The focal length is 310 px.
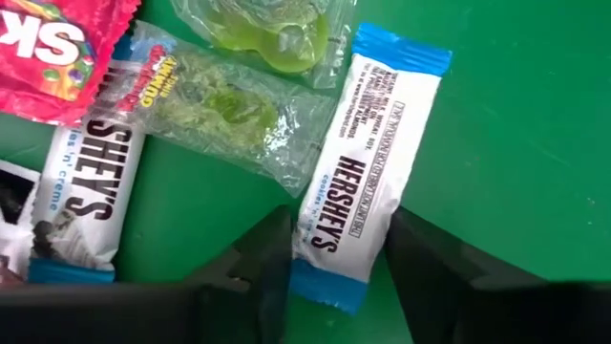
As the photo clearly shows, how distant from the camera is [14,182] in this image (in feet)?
0.281

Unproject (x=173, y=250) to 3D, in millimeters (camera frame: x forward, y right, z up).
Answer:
(97, -41, -25)

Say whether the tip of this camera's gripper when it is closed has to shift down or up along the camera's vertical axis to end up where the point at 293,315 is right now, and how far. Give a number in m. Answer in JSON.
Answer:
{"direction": "down", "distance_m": 0.027}

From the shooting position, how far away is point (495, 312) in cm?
5.2

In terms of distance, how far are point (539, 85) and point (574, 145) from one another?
0.022 metres

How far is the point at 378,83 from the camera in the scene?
0.094 metres

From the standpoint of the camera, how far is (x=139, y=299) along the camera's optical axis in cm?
3.4

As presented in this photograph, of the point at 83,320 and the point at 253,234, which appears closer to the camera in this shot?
the point at 83,320

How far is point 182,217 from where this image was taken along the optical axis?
97mm

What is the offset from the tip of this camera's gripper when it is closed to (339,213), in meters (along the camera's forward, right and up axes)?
(-0.018, 0.000, 0.006)

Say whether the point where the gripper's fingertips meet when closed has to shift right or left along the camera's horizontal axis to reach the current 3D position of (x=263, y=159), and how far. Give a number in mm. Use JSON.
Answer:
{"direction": "left", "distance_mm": 23}

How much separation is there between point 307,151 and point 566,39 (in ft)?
0.300

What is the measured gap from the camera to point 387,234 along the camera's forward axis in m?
0.099

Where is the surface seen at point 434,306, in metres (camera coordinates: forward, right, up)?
(0.071, 0.030, -0.031)

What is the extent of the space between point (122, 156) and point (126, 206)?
1.7 centimetres

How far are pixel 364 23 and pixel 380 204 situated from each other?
2.22 inches

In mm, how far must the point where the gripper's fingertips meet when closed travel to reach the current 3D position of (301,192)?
21

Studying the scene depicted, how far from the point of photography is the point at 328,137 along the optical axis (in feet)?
0.303

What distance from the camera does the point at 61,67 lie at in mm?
81

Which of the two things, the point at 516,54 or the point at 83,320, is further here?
the point at 516,54

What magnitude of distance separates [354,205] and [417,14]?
0.208 feet

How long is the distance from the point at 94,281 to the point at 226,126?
0.059 meters

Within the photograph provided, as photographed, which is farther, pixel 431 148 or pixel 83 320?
pixel 431 148

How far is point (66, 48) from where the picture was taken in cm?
8.2

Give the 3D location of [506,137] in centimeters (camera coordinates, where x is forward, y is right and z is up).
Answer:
(9.7, 6.4, 1.1)
